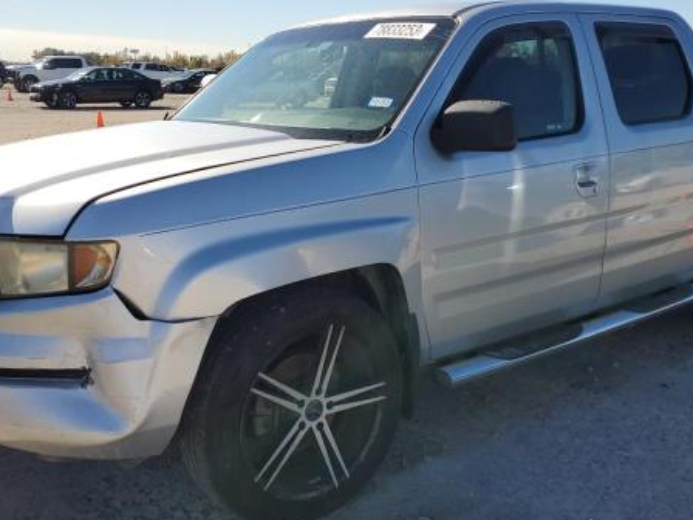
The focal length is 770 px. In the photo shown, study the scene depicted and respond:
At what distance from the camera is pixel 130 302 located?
7.66 feet

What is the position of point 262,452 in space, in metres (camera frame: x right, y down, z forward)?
(-0.30, 0.69, 2.75)

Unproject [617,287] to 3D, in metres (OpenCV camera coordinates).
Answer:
(1.41, 0.14, 3.96)

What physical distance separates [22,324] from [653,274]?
3.23m

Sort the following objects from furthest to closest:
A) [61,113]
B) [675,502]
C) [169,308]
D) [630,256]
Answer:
[61,113] → [630,256] → [675,502] → [169,308]

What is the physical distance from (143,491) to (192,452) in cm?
69

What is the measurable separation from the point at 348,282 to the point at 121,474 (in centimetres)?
127

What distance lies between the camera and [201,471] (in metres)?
2.57

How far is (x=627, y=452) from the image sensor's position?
3.41 meters

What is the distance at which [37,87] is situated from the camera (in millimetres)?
28908

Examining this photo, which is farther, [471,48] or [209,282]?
[471,48]

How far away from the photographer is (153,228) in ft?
7.66

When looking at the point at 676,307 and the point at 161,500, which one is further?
the point at 676,307

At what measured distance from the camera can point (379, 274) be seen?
296 centimetres

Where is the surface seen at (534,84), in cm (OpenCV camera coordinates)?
(86, -81, 350)

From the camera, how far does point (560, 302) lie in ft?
12.0

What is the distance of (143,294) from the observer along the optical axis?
233 cm

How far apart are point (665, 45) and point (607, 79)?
85 cm

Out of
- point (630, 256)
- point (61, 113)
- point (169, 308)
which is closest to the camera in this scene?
point (169, 308)

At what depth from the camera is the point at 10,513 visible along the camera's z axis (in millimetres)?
2939

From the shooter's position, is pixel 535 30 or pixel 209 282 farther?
pixel 535 30

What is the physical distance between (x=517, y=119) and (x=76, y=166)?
1853 mm

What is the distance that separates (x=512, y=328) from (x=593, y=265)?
22.3 inches
